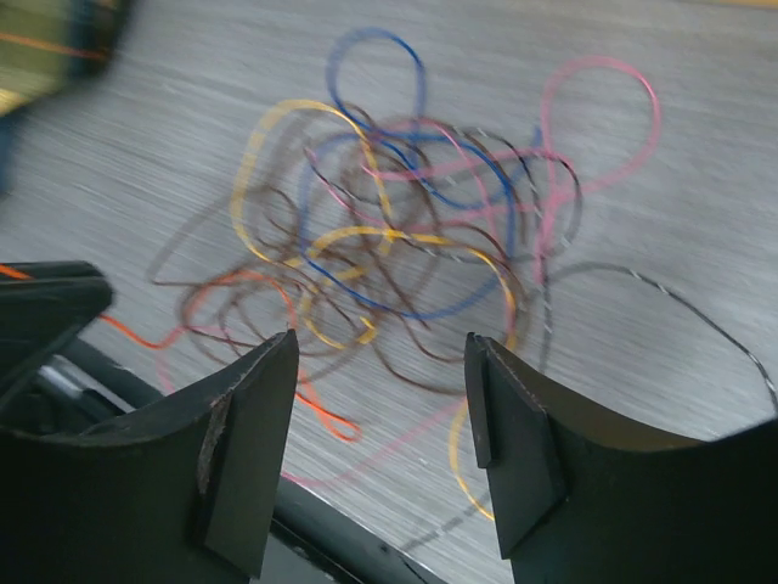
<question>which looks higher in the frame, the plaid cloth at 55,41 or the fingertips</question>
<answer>The plaid cloth at 55,41.</answer>
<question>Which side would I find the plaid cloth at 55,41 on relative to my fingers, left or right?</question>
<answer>Left.</answer>
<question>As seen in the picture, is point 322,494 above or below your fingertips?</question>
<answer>Below.</answer>
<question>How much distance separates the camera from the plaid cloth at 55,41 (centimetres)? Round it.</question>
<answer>34 cm.</answer>
